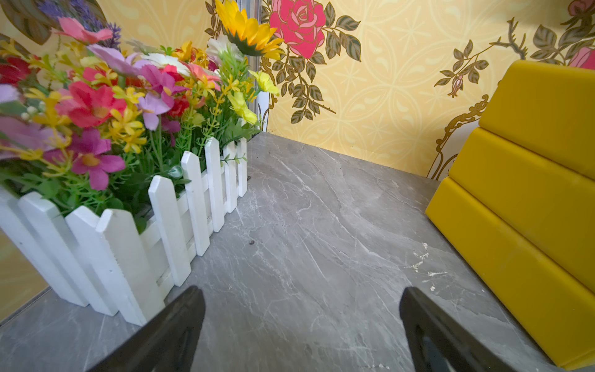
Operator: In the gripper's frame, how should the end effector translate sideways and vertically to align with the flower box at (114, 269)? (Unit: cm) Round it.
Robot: Move 12 cm left and 2 cm down.
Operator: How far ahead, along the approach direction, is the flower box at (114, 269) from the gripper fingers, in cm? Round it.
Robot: Looks like 3 cm.
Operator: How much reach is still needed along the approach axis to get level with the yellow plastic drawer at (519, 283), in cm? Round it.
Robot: About 9 cm, forward only.
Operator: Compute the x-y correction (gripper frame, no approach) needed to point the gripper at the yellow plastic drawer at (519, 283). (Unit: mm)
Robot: Shift 238 mm right and 106 mm down.
